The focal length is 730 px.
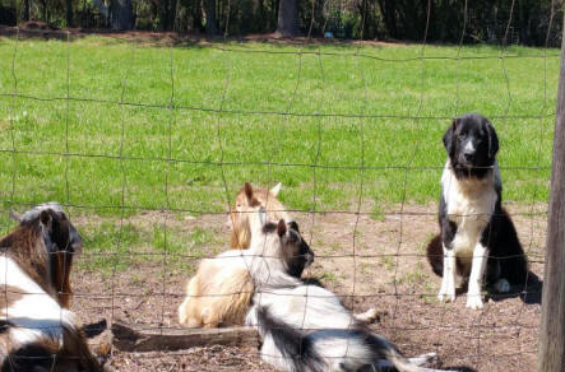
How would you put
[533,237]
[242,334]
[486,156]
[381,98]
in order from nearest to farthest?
[242,334] → [486,156] → [533,237] → [381,98]

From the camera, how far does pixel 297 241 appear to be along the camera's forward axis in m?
5.39

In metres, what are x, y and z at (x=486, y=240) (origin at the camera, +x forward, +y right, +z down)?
(5.92, 1.64, 0.44)

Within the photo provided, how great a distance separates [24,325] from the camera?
407cm

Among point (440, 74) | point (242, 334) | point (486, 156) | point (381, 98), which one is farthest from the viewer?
point (440, 74)

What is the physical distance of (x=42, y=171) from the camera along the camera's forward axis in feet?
27.8

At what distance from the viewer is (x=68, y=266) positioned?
16.1ft

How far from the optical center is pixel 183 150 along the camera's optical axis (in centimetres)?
961

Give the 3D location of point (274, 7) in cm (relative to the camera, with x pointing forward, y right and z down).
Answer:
(3085, -32, -757)

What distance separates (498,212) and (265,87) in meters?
8.98

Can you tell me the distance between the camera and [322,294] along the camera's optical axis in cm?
496

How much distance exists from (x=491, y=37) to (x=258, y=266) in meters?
28.9

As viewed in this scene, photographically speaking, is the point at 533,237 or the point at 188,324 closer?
the point at 188,324

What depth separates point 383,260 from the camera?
261 inches

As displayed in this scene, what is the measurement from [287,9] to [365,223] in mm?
22010

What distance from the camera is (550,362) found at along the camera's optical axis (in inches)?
166

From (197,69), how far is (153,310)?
1112 cm

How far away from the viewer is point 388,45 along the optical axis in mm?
24988

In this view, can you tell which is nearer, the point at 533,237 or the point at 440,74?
the point at 533,237

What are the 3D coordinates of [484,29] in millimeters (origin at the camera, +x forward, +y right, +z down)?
(32121, 8852, -6865)

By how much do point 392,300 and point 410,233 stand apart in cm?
165

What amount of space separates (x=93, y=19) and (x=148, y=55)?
479 inches

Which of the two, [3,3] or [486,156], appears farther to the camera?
[3,3]
